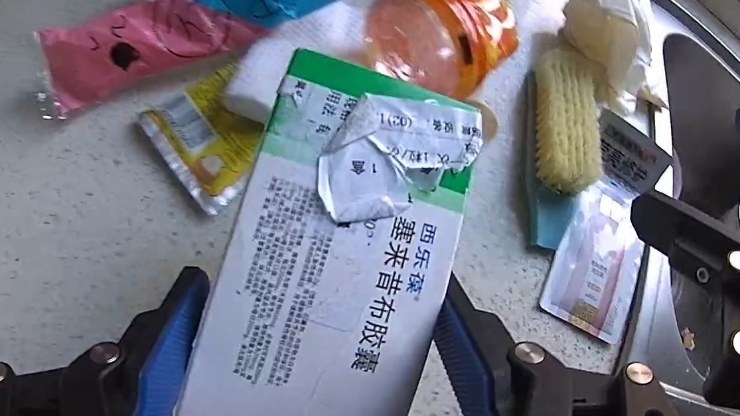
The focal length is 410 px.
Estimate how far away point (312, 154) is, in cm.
9.7
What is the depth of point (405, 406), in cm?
8.4
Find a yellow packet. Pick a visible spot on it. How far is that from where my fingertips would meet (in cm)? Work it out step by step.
Where the fingertips would meet: at (311, 270), depth: about 13.1 cm
Yellow packet: at (208, 144), depth: about 18.8 cm
Forward = object depth - fingertip depth = 18.8 - 13.1 = 5.7 cm
Right of the fingertips: about -4.9 cm
Down from the fingertips: about -4.4 cm
Distance = sqrt(forward^2 + right^2 + down^2) = sqrt(5.7^2 + (-4.9)^2 + (-4.4)^2) = 8.7 cm
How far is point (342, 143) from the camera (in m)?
0.098
